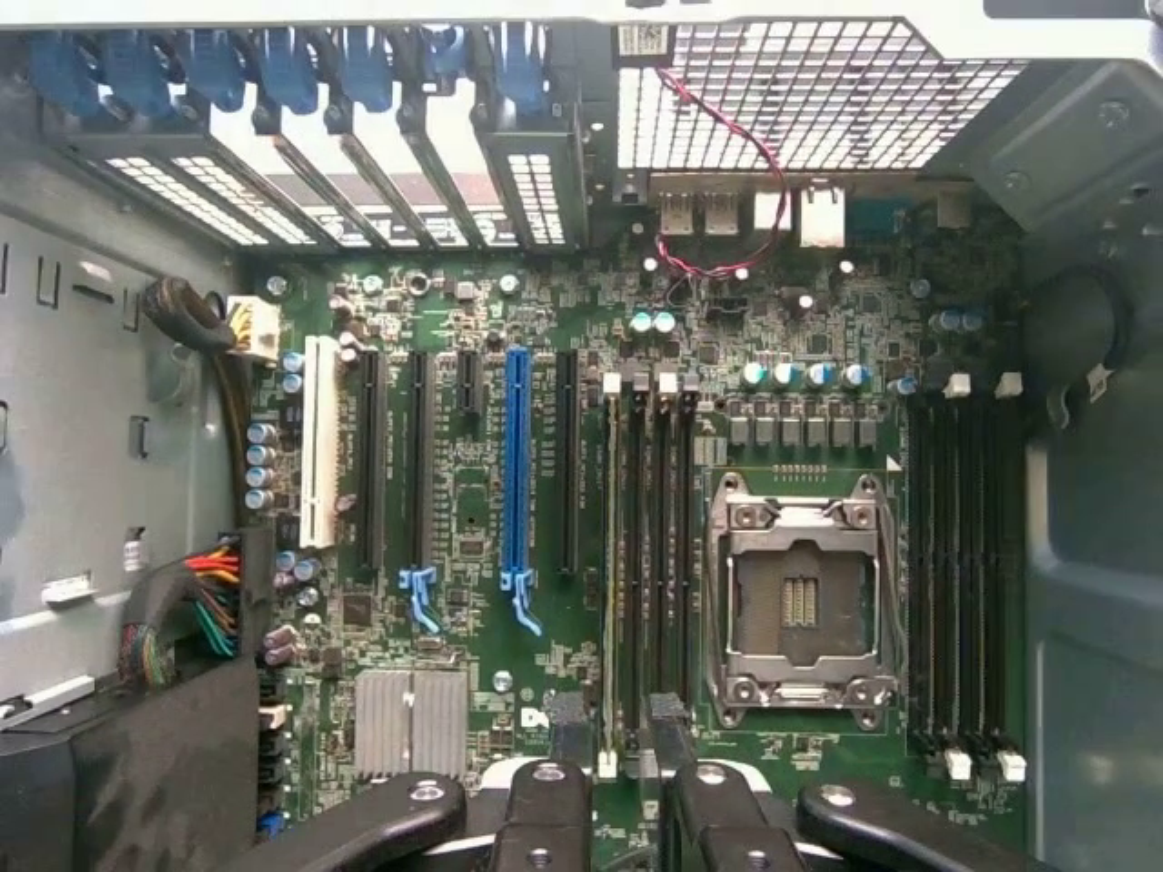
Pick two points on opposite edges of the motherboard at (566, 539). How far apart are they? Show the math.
Real size ≈ 30.6 cm
Endpoints: (280, 551), (1019, 522)
Apparent size = √((1019 - 280)² + (551 - 522)²) = 740 px
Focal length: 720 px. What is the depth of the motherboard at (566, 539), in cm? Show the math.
Depth = focal length · real size / apparent size = 720 · 30.6 / 740 = 29.8 cm
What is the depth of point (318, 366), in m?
0.291
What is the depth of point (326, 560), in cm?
30.1
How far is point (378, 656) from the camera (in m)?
0.299
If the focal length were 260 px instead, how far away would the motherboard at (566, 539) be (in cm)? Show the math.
Depth = focal length · real size / apparent size = 260 · 30.6 / 740 = 10.8 cm
